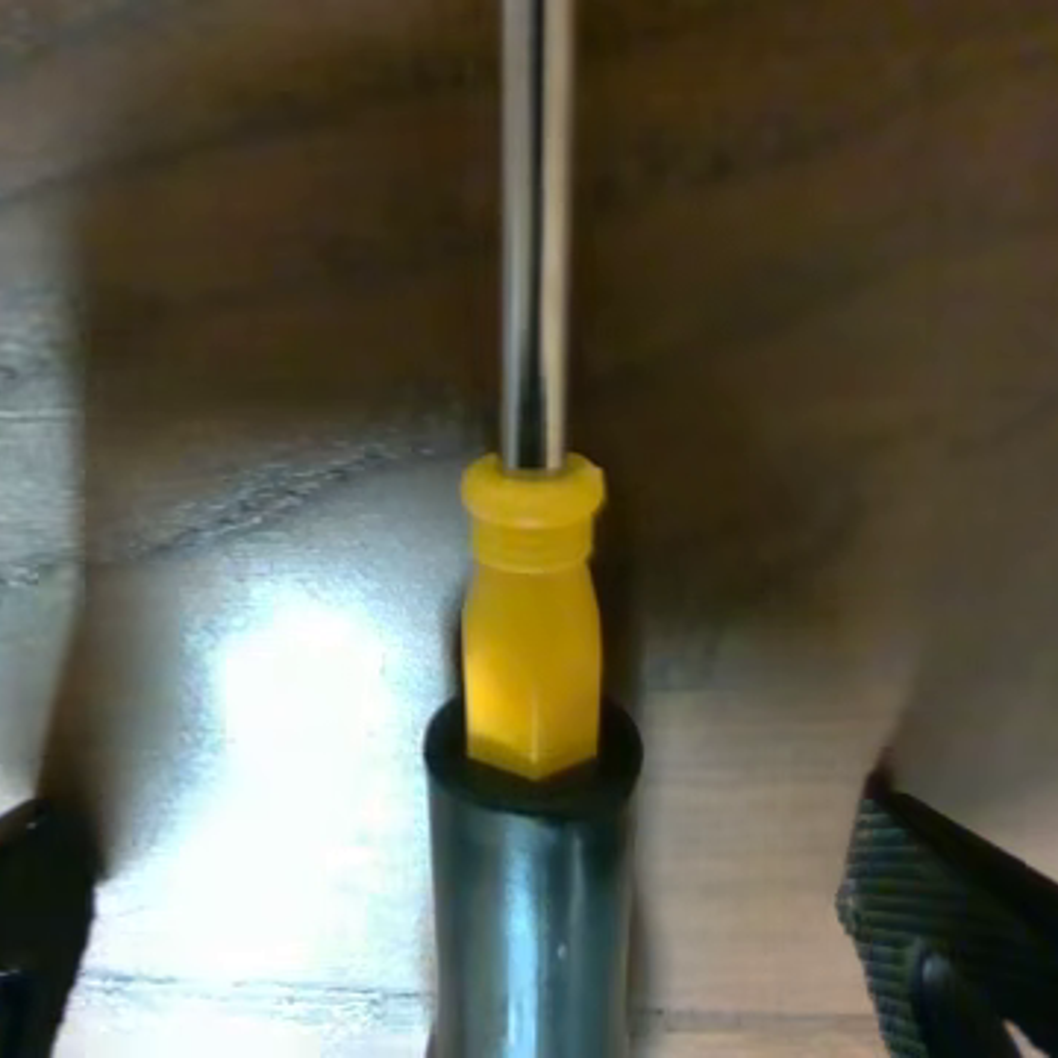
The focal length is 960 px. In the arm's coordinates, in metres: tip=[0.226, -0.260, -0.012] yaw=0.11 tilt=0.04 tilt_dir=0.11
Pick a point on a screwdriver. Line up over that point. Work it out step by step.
Screwdriver: pixel (530, 747)
Where the gripper would land: (450, 874)
Offset right in the picture ≈ 0.005 m
Offset up in the picture ≈ 0.026 m
Picture right, in the arm's axes = (cos(yaw), sin(yaw)) = (cos(0.11), sin(0.11)) = (0.994, 0.110)
Picture up, in the arm's axes = (-sin(yaw), cos(yaw)) = (-0.110, 0.994)
Move = offset right × picture right + offset up × picture up = 0.005 × (0.994, 0.110) + 0.026 × (-0.110, 0.994) = (0.002, 0.026) m
Target = tip + move = (0.226, -0.260) + (0.002, 0.026) = (0.228, -0.234) m
Distance to move = √(0.002² + 0.026²) = 0.026 m
Lined up to begin with (within 0.02 m)? 0.026 ≥ 0.02, so no
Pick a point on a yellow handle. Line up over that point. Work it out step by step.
Yellow handle: pixel (530, 615)
Where the gripper would land: (450, 874)
Offset right in the picture ≈ 0.005 m
Offset up in the picture ≈ 0.037 m
Picture right, in the arm's axes = (cos(yaw), sin(yaw)) = (cos(0.11), sin(0.11)) = (0.994, 0.110)
Picture up, in the arm's axes = (-sin(yaw), cos(yaw)) = (-0.110, 0.994)
Move = offset right × picture right + offset up × picture up = 0.005 × (0.994, 0.110) + 0.037 × (-0.110, 0.994) = (0.001, 0.037) m
Target = tip + move = (0.226, -0.260) + (0.001, 0.037) = (0.227, -0.223) m
Distance to move = √(0.001² + 0.037²) = 0.037 m
Lined up to begin with (within 0.02 m)? 0.037 ≥ 0.02, so no
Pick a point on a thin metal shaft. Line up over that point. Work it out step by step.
Thin metal shaft: pixel (542, 230)
Where the gripper would land: (450, 874)
Offset right in the picture ≈ 0.006 m
Offset up in the picture ≈ 0.063 m
Picture right, in the arm's axes = (cos(yaw), sin(yaw)) = (cos(0.11), sin(0.11)) = (0.994, 0.110)
Picture up, in the arm's axes = (-sin(yaw), cos(yaw)) = (-0.110, 0.994)
Move = offset right × picture right + offset up × picture up = 0.006 × (0.994, 0.110) + 0.063 × (-0.110, 0.994) = (-0.001, 0.063) m
Target = tip + move = (0.226, -0.260) + (-0.001, 0.063) = (0.225, -0.197) m
Distance to move = √((-0.001)² + 0.063²) = 0.063 m
Lined up to begin with (within 0.02 m)? 0.063 ≥ 0.02, so no
